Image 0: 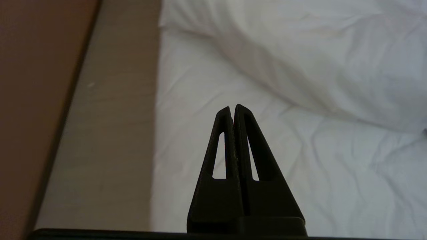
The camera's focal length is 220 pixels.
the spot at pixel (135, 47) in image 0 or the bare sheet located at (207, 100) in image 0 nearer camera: the bare sheet located at (207, 100) in image 0
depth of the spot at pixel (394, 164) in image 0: 36.4 cm
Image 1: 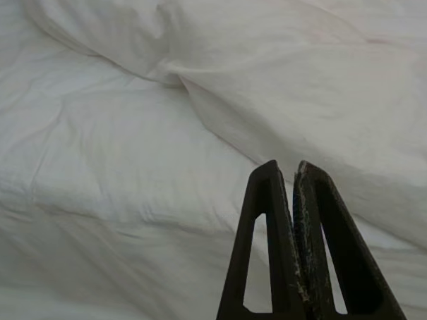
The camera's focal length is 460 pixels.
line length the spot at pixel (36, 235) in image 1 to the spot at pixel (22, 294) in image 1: 13.8 cm
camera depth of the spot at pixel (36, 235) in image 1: 55.6 cm
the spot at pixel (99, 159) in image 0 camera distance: 106.1 cm
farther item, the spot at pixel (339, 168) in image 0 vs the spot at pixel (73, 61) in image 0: the spot at pixel (73, 61) in image 0
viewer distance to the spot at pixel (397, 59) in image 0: 32.9 cm
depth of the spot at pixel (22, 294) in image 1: 64.1 cm
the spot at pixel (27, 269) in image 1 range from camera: 60.5 cm
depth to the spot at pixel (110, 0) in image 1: 59.9 cm
